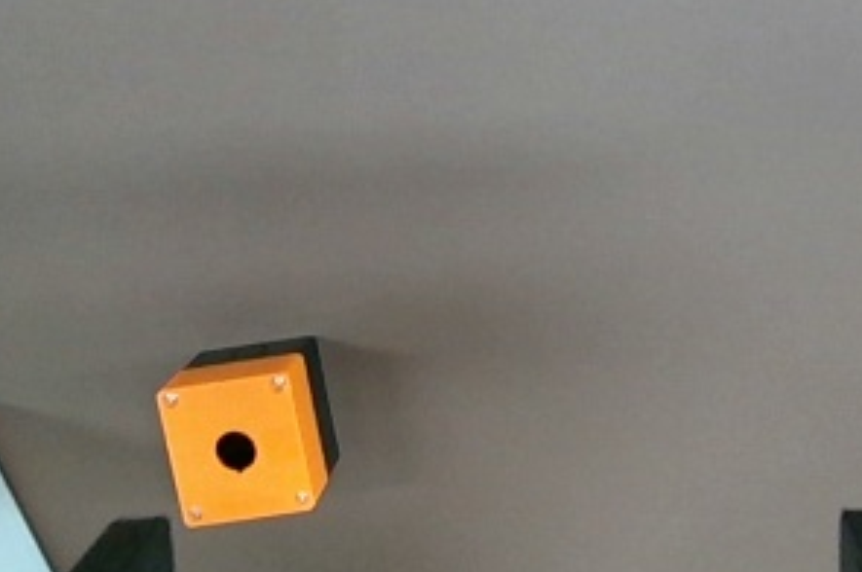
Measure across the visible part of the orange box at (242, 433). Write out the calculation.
Actual size ~ 8.8 cm
Edges: (168, 446), (332, 419)
Size in pixels = sqrt((332 - 168)**2 + (446 - 419)**2) = 166 px
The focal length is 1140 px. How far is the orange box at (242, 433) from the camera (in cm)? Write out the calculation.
Depth = focal length * actual size / size in pixels = 1140 * 8.8 / 166 = 60.4 cm
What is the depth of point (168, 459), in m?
0.661
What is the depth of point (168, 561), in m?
0.162
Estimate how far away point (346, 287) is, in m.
0.648
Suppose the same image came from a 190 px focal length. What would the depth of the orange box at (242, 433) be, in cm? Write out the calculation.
Depth = focal length * actual size / size in pixels = 190 * 8.8 / 166 = 10.1 cm
